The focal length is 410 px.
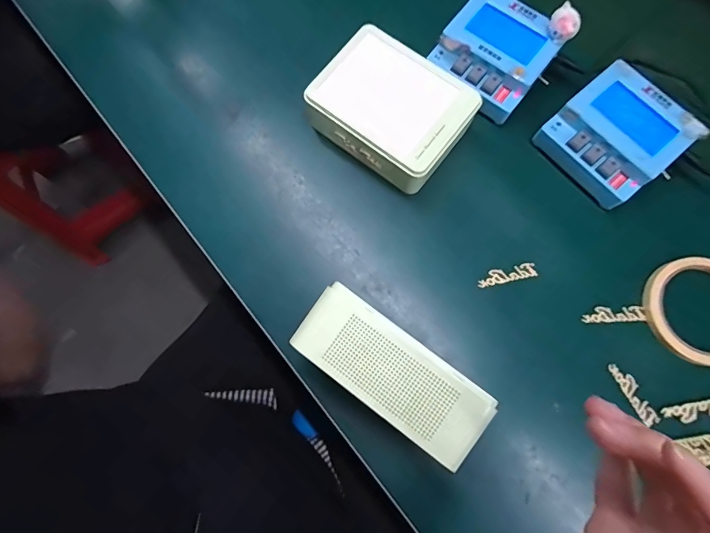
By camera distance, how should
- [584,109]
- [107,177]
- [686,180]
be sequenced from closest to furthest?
[584,109], [686,180], [107,177]

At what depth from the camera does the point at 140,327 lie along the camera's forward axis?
1.261 metres

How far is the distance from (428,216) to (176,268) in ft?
3.592

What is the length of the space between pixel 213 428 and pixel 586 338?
416 mm

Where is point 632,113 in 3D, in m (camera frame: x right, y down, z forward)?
(0.255, -0.142, 0.379)

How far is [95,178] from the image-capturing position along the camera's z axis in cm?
121.3

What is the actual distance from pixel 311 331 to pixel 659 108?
0.376m

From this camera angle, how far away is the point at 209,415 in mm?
496

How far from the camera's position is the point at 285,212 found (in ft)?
1.337

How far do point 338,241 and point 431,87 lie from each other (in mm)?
169

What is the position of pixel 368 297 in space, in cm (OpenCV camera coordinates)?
(1.3, 2.8, 39.1)

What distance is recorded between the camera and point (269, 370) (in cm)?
52.9

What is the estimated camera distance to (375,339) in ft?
0.926

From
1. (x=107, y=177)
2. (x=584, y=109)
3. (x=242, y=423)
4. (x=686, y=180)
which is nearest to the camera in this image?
(x=584, y=109)

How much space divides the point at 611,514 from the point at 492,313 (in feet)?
0.679

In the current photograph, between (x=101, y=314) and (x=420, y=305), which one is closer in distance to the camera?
(x=420, y=305)

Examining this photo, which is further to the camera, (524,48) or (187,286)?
(187,286)

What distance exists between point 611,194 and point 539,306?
4.85 inches

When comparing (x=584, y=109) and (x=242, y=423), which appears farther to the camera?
(x=242, y=423)

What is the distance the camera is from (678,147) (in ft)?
1.212

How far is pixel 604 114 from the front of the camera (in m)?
0.378

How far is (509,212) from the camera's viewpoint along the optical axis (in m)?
0.408

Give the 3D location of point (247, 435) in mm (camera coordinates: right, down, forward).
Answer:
(-130, 204, 503)
